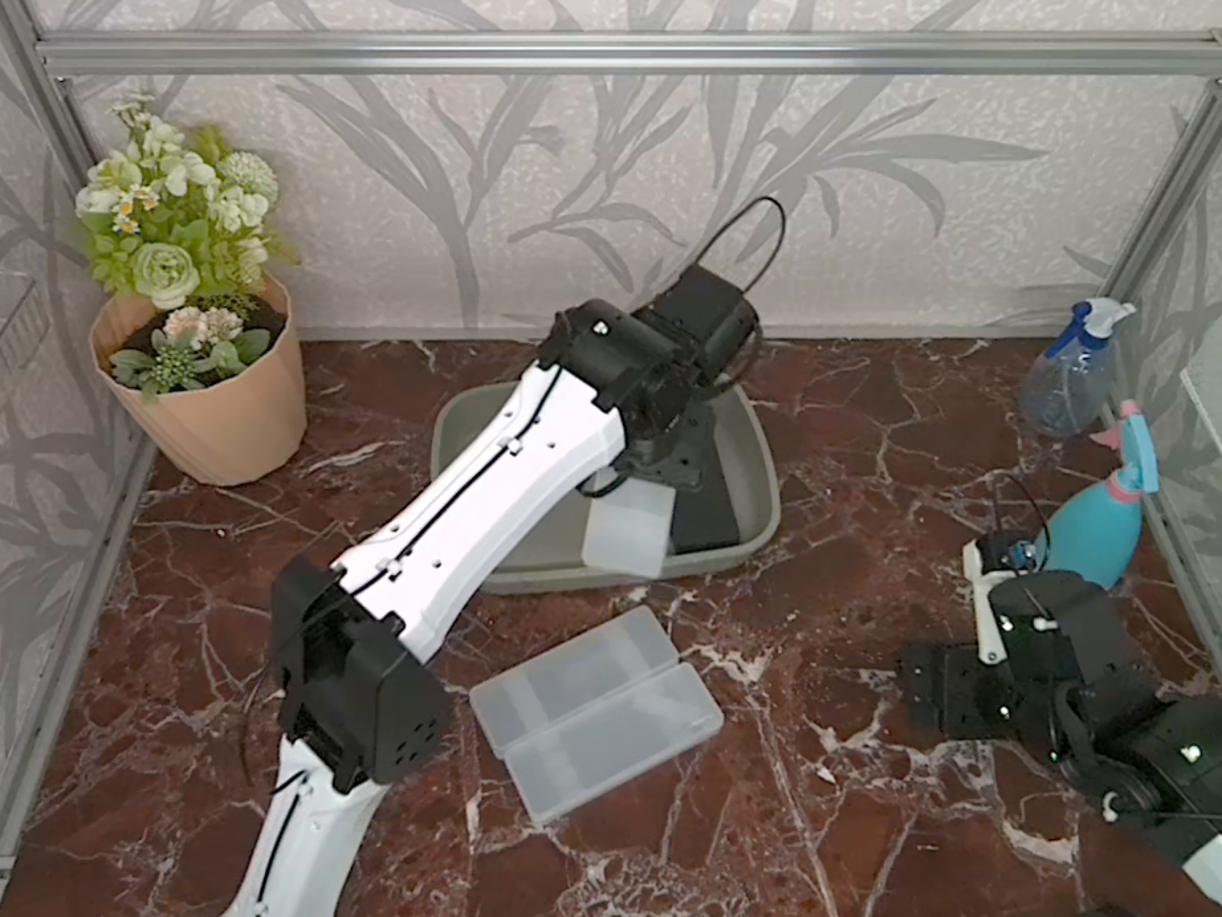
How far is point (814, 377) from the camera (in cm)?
119.4
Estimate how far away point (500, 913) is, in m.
0.812
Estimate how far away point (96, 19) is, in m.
0.954
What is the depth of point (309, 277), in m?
1.216
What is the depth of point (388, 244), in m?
1.167
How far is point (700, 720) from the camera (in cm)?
89.5
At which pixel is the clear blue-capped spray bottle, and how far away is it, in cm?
(1063, 394), 116.4 cm
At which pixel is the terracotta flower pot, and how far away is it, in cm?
(247, 419), 95.9 cm
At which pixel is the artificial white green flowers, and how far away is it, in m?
(176, 229), 0.924 m
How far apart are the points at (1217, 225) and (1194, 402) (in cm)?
28.3
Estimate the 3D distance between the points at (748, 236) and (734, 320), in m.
0.531
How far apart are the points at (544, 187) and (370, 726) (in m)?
0.738
